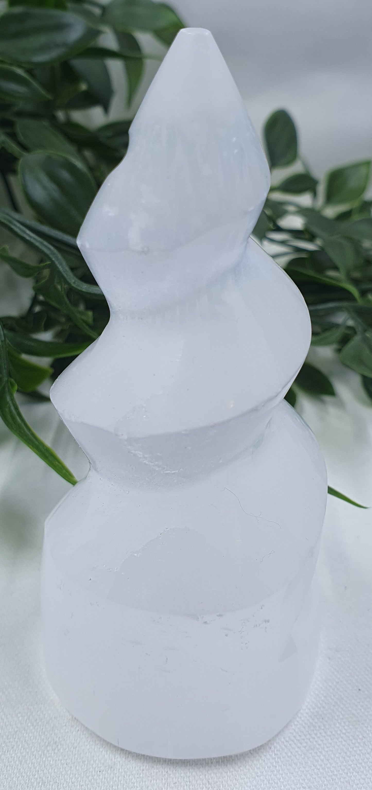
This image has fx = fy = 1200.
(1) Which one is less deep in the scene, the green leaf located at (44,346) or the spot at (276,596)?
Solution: The spot at (276,596).
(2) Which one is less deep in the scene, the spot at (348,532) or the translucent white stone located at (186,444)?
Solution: The translucent white stone located at (186,444).
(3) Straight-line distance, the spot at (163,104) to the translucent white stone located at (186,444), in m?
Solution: Approx. 0.056 m.
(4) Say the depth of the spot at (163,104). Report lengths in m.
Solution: Approx. 0.192 m.
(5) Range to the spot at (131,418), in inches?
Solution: Approx. 7.9 in.
